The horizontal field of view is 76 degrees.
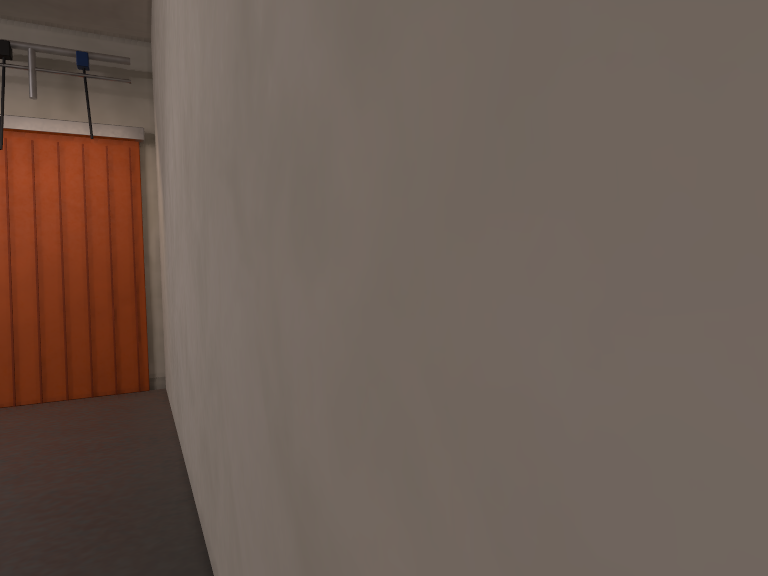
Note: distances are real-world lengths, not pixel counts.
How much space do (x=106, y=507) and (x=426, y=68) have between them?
2285 millimetres

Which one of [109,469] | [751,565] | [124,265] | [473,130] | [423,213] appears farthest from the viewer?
[124,265]

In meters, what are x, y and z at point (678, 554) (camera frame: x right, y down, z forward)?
(0.091, 0.083, 0.153)

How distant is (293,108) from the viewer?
51.4cm

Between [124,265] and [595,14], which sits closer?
[595,14]

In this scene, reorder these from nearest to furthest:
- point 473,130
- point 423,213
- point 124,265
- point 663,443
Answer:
point 663,443 < point 473,130 < point 423,213 < point 124,265

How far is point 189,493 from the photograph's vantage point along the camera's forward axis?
82.05 inches

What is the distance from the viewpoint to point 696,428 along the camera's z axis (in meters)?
0.146

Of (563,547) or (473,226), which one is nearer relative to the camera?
(563,547)

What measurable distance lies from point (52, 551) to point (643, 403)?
6.764ft

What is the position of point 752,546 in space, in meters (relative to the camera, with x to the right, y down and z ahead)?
(0.100, 0.070, 0.134)

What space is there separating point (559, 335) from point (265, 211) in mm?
522

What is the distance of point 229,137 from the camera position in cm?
88.7

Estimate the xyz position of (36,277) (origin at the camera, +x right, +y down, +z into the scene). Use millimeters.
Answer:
(-3216, -97, 4560)

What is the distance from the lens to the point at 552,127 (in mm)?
193

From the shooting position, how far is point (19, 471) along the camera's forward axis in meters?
2.521

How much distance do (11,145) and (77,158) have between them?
1.717 ft

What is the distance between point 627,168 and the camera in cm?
16.4

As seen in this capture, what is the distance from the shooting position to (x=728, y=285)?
13.7cm

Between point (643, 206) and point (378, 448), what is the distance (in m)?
0.256

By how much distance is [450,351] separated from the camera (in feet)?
0.867

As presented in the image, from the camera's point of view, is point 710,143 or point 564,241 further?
point 564,241

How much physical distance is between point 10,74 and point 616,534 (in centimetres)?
607.0
